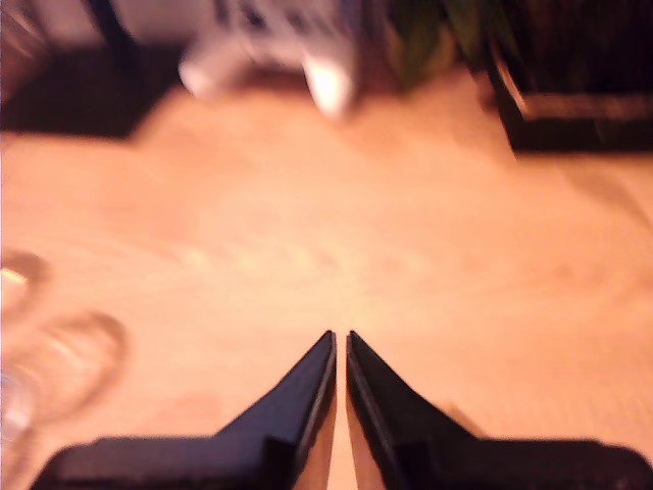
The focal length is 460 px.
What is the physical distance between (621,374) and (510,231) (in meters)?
0.099

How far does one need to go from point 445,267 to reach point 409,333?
4.9 centimetres

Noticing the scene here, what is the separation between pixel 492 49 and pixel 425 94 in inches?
2.61

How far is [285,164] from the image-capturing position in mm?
351

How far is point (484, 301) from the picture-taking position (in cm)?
24.8

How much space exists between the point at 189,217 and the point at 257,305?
96mm

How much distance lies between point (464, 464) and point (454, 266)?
22.0 centimetres

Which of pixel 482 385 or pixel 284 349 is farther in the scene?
pixel 284 349

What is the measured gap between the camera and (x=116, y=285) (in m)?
0.279

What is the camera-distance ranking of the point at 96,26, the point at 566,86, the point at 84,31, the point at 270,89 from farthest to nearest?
1. the point at 84,31
2. the point at 96,26
3. the point at 270,89
4. the point at 566,86

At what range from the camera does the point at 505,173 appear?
0.320 meters

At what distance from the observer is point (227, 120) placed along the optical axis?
40.3cm

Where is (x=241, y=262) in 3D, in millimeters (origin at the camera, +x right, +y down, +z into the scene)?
(-56, 11, 283)

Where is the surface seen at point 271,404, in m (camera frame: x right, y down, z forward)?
(-0.012, 0.031, 0.089)

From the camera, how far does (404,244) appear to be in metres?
0.282

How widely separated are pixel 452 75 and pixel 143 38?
0.343 meters

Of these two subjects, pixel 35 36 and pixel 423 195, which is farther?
pixel 35 36

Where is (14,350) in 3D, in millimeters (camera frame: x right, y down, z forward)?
(-172, 57, 253)

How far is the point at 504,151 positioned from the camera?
0.337 metres

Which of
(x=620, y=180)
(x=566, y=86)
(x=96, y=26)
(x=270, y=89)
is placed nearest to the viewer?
(x=620, y=180)

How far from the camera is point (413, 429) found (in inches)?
3.18

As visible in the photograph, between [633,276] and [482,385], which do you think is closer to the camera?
[482,385]

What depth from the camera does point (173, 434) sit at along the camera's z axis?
8.38 inches
